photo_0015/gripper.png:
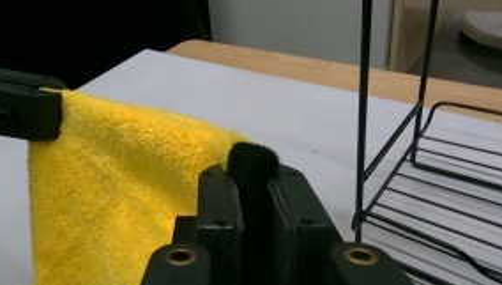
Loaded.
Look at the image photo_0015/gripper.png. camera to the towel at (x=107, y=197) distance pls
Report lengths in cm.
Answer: 16.3 centimeters
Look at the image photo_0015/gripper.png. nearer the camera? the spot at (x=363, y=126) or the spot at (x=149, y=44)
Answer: the spot at (x=363, y=126)
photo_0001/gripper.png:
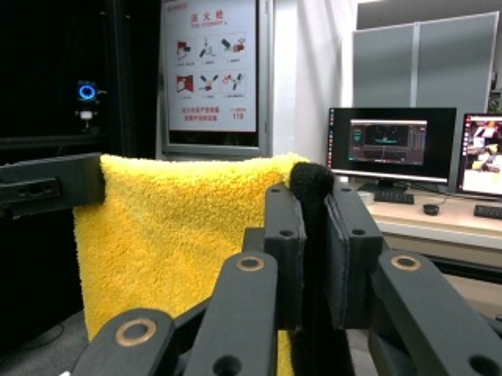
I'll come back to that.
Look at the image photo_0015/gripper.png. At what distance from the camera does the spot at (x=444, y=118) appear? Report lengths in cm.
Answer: 39.3 centimeters
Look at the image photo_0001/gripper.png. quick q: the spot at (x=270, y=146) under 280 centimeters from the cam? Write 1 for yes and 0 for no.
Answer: 1
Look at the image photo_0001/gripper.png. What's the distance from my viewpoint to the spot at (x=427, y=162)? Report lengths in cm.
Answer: 157.5 centimeters
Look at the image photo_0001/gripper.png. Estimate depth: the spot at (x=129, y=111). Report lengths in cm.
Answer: 152.3 centimeters
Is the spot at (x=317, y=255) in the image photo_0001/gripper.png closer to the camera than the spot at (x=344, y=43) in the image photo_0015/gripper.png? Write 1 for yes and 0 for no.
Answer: 1
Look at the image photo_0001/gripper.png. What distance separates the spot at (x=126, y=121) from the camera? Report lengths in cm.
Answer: 152.6 centimeters
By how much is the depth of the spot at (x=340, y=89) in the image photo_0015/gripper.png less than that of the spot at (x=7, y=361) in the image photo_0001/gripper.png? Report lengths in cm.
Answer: 122.5 centimeters
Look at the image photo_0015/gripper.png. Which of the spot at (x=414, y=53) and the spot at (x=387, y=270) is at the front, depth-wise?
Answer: the spot at (x=387, y=270)
